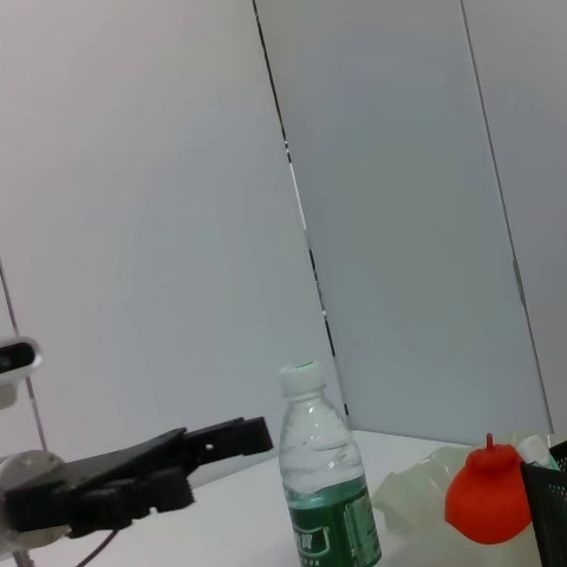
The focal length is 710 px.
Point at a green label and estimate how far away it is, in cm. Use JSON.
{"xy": [337, 536], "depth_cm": 50.7}
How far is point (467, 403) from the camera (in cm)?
85.4
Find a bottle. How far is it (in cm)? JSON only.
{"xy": [320, 461], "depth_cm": 51.0}
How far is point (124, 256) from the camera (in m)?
0.917
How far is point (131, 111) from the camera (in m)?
0.929
